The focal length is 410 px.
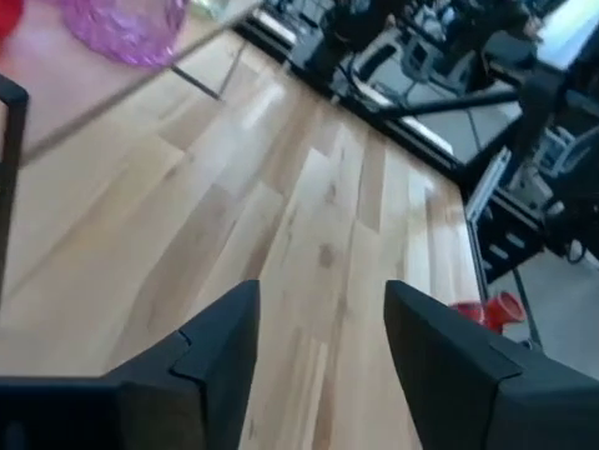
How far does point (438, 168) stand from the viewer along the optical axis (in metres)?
0.814

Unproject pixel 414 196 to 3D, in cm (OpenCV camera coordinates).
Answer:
(19.4, -4.7, 68.5)

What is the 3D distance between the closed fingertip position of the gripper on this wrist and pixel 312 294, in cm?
31.0

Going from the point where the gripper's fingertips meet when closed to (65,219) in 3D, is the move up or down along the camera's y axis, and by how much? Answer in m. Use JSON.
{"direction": "up", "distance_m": 0.024}

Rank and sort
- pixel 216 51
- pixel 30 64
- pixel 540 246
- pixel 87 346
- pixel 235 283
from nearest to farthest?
pixel 30 64, pixel 87 346, pixel 235 283, pixel 216 51, pixel 540 246

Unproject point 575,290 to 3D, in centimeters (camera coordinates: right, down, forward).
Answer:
(214.0, 50.8, 314.2)

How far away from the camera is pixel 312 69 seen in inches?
29.10

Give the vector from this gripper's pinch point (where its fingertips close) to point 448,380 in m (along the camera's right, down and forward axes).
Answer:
(0.020, 0.008, -0.036)

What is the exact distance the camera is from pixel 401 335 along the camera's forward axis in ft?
0.308

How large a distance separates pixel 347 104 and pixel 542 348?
224.8 cm

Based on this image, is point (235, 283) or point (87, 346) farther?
point (235, 283)

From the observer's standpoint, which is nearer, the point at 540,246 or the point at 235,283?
the point at 235,283

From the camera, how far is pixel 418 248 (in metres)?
0.587

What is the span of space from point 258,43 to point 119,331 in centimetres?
61.0

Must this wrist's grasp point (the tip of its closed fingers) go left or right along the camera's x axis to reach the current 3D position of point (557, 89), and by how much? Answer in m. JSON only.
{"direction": "right", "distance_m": 0.178}

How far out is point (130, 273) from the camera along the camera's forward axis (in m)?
0.322

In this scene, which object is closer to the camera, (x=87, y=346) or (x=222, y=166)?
(x=87, y=346)

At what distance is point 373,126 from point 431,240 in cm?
27.6

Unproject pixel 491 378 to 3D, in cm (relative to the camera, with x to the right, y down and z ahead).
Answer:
(2.9, 2.3, 6.1)

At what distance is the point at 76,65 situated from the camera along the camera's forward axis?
22.0cm

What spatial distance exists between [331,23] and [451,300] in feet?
1.603

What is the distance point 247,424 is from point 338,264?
217 mm

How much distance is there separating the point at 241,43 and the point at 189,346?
729mm

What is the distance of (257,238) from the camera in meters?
0.425

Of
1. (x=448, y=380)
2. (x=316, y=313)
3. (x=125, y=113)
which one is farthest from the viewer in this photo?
(x=125, y=113)

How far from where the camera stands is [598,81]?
28.4cm

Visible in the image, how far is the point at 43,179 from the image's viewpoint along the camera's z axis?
331 mm
